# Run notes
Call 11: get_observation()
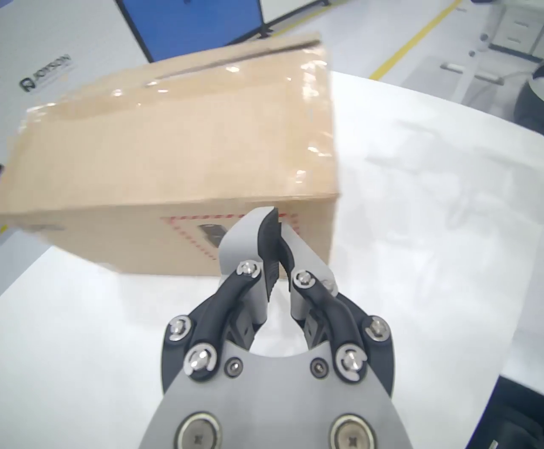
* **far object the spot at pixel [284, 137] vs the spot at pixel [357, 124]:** The spot at pixel [357, 124]
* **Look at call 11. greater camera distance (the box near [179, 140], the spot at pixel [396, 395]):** The spot at pixel [396, 395]
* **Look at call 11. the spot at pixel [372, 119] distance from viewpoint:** 0.383 metres
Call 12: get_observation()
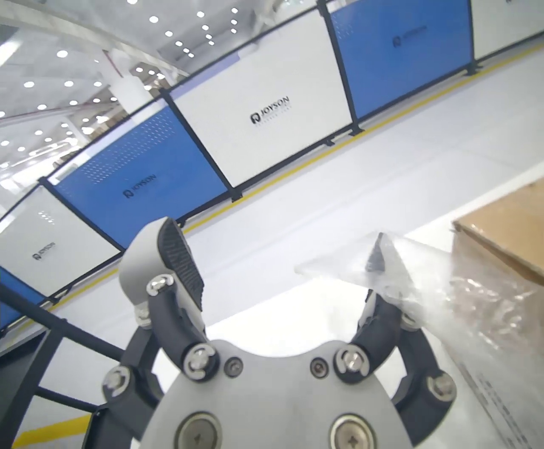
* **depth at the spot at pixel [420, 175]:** 1.323 metres
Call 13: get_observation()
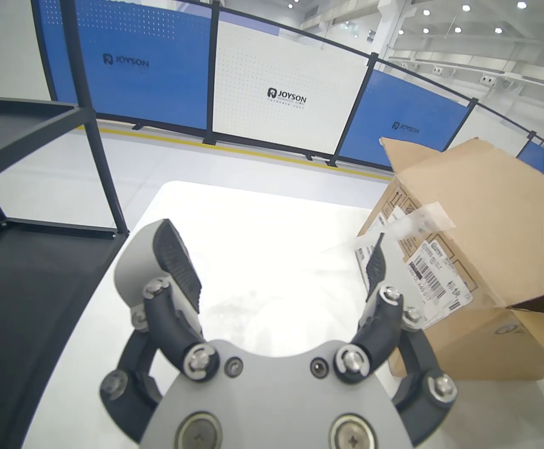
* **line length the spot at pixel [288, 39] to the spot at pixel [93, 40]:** 1.723 metres
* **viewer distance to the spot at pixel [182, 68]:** 1.822 metres
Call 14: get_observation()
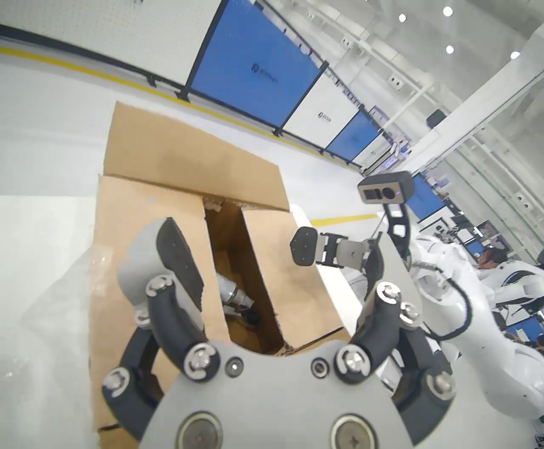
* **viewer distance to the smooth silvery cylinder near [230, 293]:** 0.366 metres
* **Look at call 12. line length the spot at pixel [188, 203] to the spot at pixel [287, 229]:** 1.364 metres
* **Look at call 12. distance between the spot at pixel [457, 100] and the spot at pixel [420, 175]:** 1.310 metres
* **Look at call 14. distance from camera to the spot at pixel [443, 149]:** 6.114 metres
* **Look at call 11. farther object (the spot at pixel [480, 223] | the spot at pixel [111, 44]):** The spot at pixel [111, 44]
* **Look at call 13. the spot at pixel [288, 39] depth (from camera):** 1.778 metres
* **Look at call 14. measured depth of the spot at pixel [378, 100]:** 6.428 metres
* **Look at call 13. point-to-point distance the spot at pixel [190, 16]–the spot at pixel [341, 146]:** 1.973 metres
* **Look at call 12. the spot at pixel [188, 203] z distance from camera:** 2.293 metres
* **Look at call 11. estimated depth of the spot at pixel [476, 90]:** 1.341 metres
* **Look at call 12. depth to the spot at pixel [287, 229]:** 1.521 metres
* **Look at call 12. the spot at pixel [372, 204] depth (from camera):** 1.328 metres
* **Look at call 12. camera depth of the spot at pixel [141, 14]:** 3.594 metres
